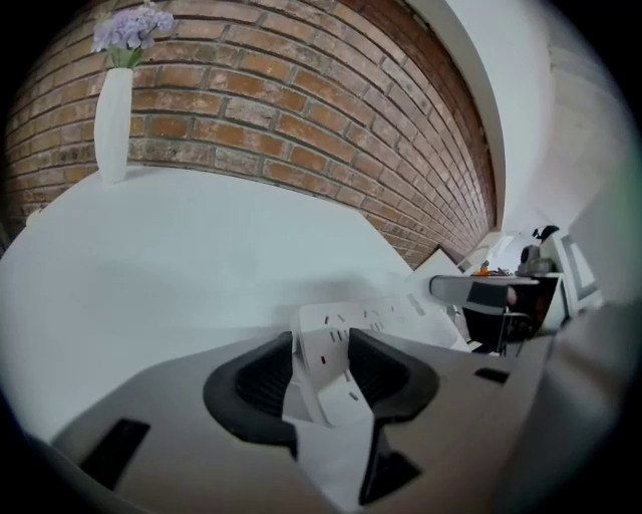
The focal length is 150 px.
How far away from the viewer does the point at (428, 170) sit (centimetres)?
~52.1 cm
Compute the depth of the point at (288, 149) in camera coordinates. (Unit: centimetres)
~33.6 cm
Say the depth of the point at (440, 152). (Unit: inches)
~18.4 in
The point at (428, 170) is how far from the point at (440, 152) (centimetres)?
~10.0 cm
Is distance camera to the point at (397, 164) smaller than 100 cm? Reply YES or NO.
YES
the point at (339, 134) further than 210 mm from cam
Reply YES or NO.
YES
